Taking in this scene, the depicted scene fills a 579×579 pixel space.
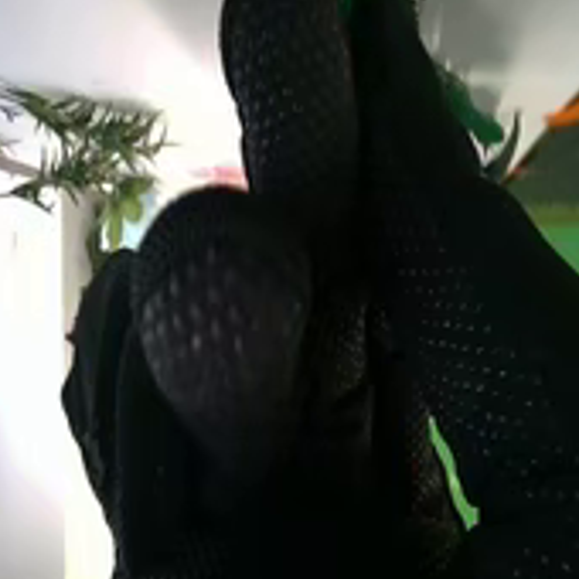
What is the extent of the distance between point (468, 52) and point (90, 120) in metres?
0.152

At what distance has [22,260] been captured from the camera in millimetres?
2798

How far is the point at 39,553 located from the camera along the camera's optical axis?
2.765 m

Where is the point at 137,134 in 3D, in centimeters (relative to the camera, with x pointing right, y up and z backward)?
(-7.2, 4.1, -18.1)

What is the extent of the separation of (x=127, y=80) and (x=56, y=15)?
3.6 cm

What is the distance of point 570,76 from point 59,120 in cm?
20.2

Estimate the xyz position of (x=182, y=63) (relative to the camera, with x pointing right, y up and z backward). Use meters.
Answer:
(-0.039, 0.046, -0.140)

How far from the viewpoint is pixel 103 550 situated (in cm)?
312.0

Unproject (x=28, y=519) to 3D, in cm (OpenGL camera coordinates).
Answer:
(-192.0, -95.2, -277.6)

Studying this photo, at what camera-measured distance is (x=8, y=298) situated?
2.810 m

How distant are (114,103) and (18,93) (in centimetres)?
3.5

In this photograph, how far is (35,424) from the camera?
2773 millimetres

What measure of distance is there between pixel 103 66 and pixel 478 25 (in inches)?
4.94

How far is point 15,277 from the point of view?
9.200 ft

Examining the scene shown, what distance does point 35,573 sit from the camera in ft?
9.087

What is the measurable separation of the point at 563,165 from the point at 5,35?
0.292m

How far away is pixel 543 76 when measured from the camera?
143 millimetres

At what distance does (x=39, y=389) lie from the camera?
9.094 ft
